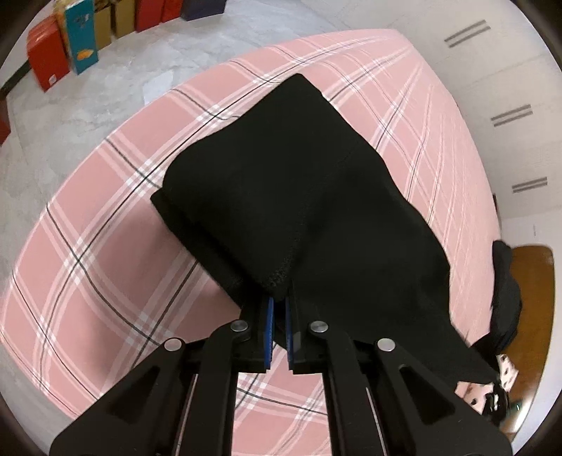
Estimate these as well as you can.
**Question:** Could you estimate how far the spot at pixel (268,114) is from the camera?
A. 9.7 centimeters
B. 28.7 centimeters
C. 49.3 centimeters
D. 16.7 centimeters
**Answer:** D.

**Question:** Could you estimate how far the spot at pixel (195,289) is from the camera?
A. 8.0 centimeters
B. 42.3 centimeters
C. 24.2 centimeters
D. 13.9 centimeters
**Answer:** D.

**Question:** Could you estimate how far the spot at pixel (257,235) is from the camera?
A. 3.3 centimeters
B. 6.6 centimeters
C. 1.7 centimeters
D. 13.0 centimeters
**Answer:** D.

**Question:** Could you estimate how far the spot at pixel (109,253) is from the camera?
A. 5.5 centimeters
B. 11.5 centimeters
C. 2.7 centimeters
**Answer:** B.

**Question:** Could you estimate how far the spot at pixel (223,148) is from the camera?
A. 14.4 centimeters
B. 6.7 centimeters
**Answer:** A.

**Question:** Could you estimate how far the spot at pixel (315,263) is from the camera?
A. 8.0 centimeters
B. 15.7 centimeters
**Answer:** B.

